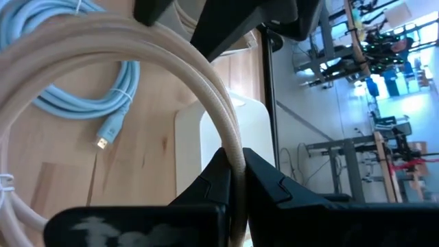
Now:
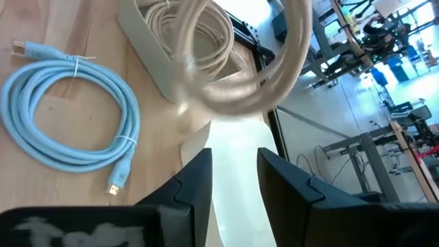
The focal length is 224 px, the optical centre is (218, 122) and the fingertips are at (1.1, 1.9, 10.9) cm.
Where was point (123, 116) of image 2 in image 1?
[122, 69]
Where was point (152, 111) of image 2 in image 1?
[153, 71]
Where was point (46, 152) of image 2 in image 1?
[39, 91]
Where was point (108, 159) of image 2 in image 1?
[100, 110]
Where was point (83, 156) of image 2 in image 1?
[75, 101]
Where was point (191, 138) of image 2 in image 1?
[187, 109]
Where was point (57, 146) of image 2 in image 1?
[50, 86]
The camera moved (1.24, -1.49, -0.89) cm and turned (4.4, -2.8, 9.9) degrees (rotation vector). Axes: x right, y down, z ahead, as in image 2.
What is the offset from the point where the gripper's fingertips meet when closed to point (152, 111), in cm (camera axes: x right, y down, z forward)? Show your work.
Same point in image 1: (153, 71)
Lens distortion: small
Without the rotation = (153, 71) rotated by (-4.4, 2.8, -9.9) degrees = (159, 100)
Parallax in y = 100 - 111 = -11 px
Pixels from centre = 100 - 122 = -22 px
Depth = (focal length · move down - pixels from centre · move ahead) / parallax = (224 · (-1.49) - (-22) · (-0.89)) / (-11) = (-333.76 - 19.58) / (-11) = -353.34 / (-11) = 32.1 cm
Right of the camera = (x - centre x) · depth / focal length = (152 - 218) · 32.1 / 224 = -9.5 cm
Down from the camera = (y - centre y) · depth / focal length = (111 - 122) · 32.1 / 224 = -1.6 cm
Offset = (right, down, depth) - fingertips = (-9.5, -1.6, 32.1) - (1.1, 1.9, 10.9) = (-10.6, -3.5, 21.2) cm
Between the fingers? no
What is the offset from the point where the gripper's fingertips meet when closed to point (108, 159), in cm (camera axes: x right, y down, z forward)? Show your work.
Same point in image 1: (100, 110)
Lens distortion: small
Without the rotation = (100, 110) rotated by (-4.4, 2.8, -9.9) degrees = (115, 146)
Parallax in y = 146 - 159 = -13 px
Pixels from centre = 146 - 122 = 24 px
Depth = (focal length · move down - pixels from centre · move ahead) / parallax = (224 · (-1.49) - 24 · (-0.89)) / (-13) = (-333.76 - (-21.36)) / (-13) = -312.4 / (-13) = 24.0 cm
Right of the camera = (x - centre x) · depth / focal length = (108 - 218) · 24.0 / 224 = -11.8 cm
Down from the camera = (y - centre y) · depth / focal length = (159 - 122) · 24.0 / 224 = 4.0 cm
Offset = (right, down, depth) - fingertips = (-11.8, 4.0, 24.0) - (1.1, 1.9, 10.9) = (-12.9, 2.1, 13.1) cm
Between the fingers? no
